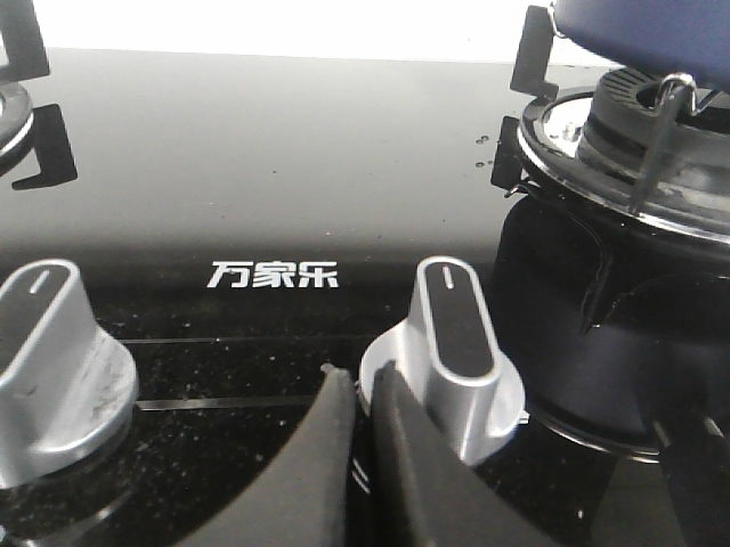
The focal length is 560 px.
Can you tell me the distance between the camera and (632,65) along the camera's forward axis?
0.237 meters

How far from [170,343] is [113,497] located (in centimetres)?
5.1

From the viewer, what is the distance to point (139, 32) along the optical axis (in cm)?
50.0

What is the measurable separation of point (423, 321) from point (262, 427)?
0.053 m

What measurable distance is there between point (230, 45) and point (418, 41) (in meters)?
0.172

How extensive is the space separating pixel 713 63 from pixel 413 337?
165 millimetres

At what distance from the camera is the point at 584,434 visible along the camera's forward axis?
15.4cm

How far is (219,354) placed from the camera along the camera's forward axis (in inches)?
6.74

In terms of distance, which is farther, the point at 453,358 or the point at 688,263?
the point at 688,263

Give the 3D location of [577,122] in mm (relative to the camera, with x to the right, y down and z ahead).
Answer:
(117, -70, 311)

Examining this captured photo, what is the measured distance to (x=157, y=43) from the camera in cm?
50.5

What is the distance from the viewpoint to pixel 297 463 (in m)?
0.071

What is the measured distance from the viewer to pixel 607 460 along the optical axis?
14.7 centimetres

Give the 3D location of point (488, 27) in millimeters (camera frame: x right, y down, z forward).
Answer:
(115, -207, 529)

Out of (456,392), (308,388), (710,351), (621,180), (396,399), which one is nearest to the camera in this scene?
(396,399)

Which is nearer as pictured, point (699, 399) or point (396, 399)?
point (396, 399)

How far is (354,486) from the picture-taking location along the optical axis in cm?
9.8

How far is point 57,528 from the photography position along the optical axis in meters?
0.125

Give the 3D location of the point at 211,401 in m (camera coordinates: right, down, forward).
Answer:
(-0.043, 0.043, 0.156)

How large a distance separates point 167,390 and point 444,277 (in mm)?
84

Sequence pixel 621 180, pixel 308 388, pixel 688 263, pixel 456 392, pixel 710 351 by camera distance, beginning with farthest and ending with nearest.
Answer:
pixel 621 180 → pixel 688 263 → pixel 710 351 → pixel 308 388 → pixel 456 392

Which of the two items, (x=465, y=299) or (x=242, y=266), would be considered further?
(x=242, y=266)

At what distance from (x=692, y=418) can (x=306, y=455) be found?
0.440 feet
